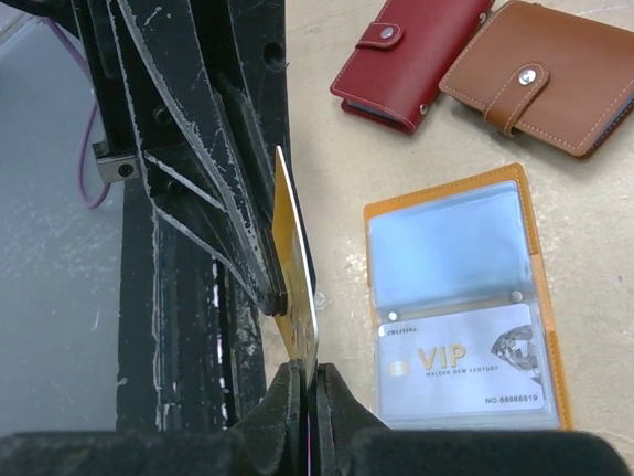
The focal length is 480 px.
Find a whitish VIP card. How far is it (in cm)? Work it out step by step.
Pixel: (459, 360)
Edge pixels: (378, 367), (538, 356)
Span in the image = sqrt((538 - 378)**2 + (367 - 356)**2) = 160 px
Actual span ~ 8.6 cm
Distance from the camera = focal length * actual span / span in the image = 480 * 8.6 / 160 = 25.8 cm
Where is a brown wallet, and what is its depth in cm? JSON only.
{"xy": [554, 71], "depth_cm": 27.1}
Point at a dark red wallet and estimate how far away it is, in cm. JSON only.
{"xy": [420, 31], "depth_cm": 32.9}
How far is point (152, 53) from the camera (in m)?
0.141
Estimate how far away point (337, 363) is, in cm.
31.1
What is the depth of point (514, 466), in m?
0.032
